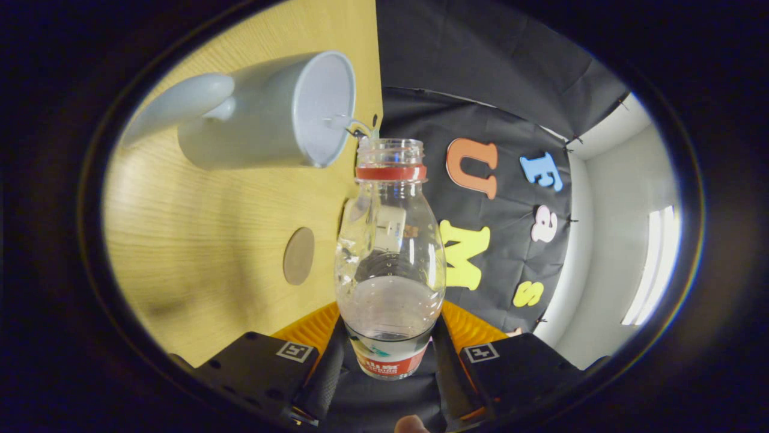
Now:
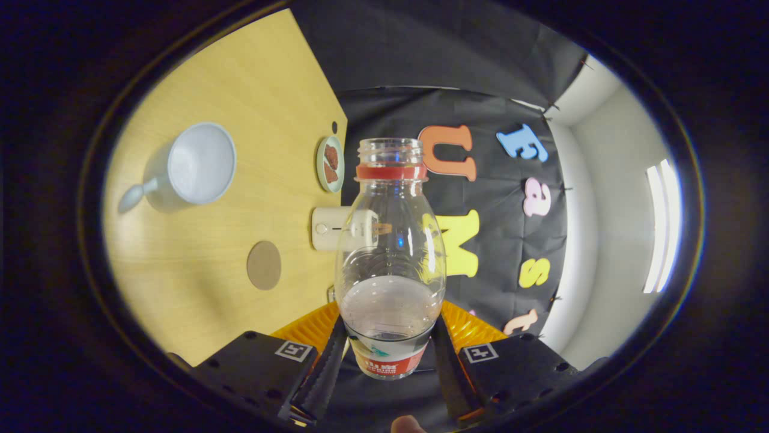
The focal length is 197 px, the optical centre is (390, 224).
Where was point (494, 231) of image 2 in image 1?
[501, 250]
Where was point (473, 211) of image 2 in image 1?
[486, 228]
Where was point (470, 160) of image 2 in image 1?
[492, 178]
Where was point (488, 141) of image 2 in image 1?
[511, 162]
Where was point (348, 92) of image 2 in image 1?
[388, 88]
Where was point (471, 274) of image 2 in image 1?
[472, 287]
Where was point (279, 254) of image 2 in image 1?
[313, 246]
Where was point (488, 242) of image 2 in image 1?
[494, 260]
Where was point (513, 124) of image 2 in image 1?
[537, 150]
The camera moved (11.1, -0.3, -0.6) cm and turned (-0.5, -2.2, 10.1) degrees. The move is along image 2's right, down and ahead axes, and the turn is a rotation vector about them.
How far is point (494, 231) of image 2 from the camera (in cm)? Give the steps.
Match in image 1: (501, 250)
Lens distortion: too large to triangulate
Depth ≈ 90.4 cm
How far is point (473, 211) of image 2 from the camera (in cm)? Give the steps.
Match in image 1: (486, 228)
Lens distortion: too large to triangulate
Depth ≈ 89.3 cm
